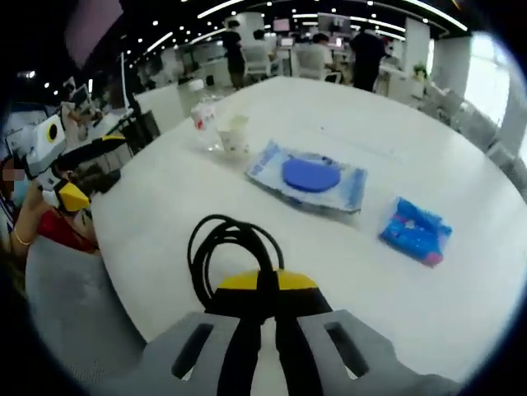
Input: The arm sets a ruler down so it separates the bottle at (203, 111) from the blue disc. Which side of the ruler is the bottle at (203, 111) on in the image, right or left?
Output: left
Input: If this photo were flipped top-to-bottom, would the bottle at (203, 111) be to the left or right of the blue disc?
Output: left
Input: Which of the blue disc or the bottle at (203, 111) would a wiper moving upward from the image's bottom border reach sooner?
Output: the blue disc
